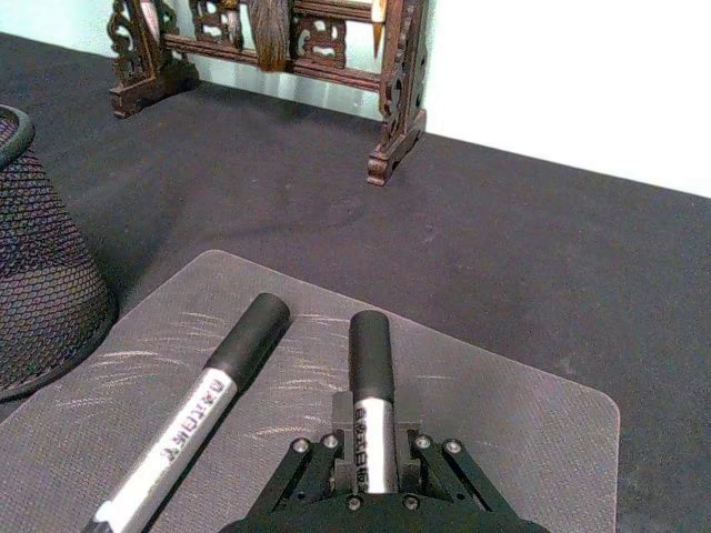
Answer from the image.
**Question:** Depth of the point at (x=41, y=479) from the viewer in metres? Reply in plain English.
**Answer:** The camera sees the point at (x=41, y=479) at a depth of 0.163 meters.

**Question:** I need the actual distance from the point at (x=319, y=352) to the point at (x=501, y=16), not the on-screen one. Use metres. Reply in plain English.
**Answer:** Measured point to point, the point at (x=319, y=352) and the point at (x=501, y=16) are 0.273 meters apart.

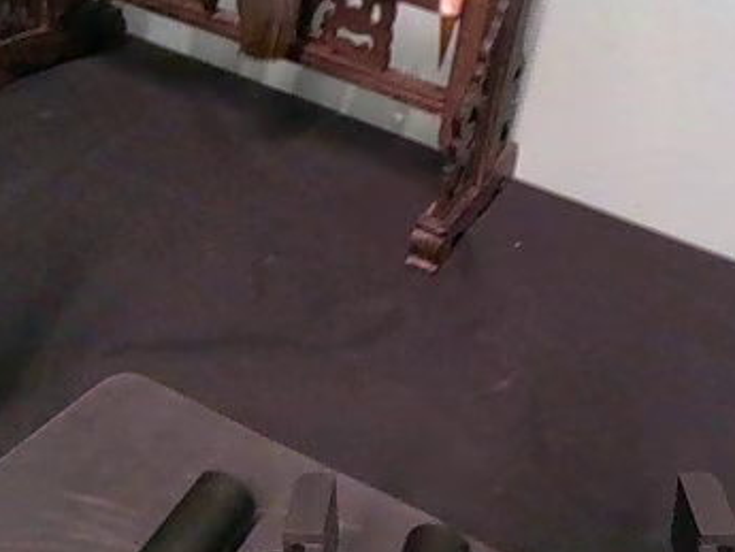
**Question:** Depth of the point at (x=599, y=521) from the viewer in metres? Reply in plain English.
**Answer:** The camera sees the point at (x=599, y=521) at a depth of 0.265 meters.

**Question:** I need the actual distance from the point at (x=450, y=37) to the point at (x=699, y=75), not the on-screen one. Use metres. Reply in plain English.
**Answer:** Measured point to point, the point at (x=450, y=37) and the point at (x=699, y=75) are 0.116 meters apart.

